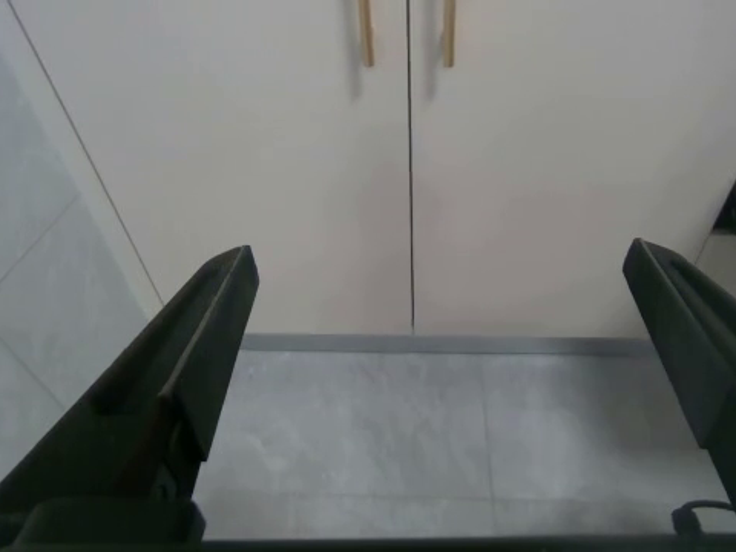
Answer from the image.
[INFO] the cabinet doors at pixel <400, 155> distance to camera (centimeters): 56.5
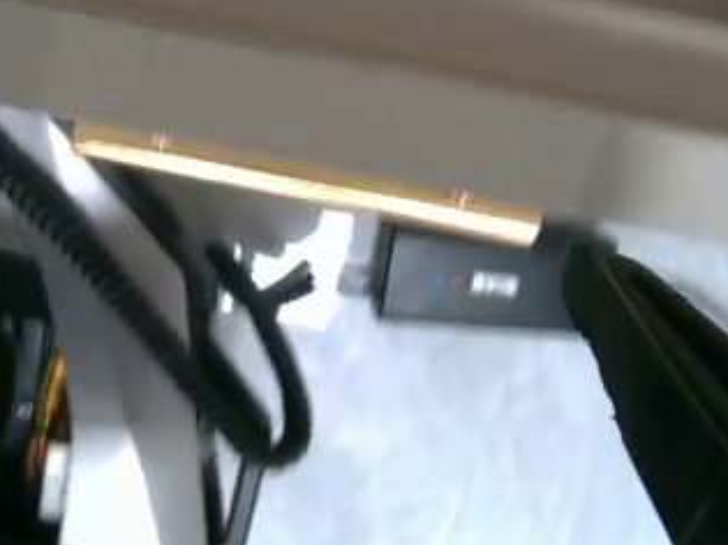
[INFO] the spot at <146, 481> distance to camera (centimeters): 48.0
